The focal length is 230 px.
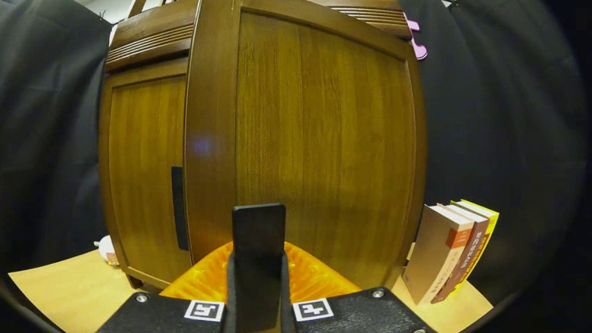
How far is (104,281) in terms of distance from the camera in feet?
1.29

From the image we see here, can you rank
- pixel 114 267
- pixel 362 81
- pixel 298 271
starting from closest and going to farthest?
1. pixel 298 271
2. pixel 362 81
3. pixel 114 267

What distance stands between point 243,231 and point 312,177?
9.2 cm

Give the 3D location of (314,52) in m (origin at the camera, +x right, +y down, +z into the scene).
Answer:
(0.022, -0.120, 0.183)

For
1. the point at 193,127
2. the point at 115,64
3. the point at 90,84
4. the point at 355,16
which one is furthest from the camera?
the point at 90,84

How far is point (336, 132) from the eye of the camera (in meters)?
0.20

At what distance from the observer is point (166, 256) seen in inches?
13.23

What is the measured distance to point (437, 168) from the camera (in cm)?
78.4

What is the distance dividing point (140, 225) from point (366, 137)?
1.354ft

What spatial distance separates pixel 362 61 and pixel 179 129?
281mm

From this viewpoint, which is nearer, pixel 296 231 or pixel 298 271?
pixel 298 271

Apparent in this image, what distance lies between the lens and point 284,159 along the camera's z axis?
7.19 inches

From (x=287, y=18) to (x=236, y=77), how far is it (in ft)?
0.29

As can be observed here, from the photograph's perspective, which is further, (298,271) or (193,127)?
(193,127)

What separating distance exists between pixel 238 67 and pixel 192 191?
0.12m

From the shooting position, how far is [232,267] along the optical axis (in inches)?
4.27

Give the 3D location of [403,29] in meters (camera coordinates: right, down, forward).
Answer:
(0.173, -0.216, 0.238)

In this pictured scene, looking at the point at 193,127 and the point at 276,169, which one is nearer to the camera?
the point at 193,127

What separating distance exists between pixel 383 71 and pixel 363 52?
3.7cm

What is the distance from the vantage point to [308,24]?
0.567ft

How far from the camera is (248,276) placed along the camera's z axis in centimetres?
11.3

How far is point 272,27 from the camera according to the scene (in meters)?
0.16

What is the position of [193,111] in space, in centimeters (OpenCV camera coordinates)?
(-7.3, -4.4, 14.2)
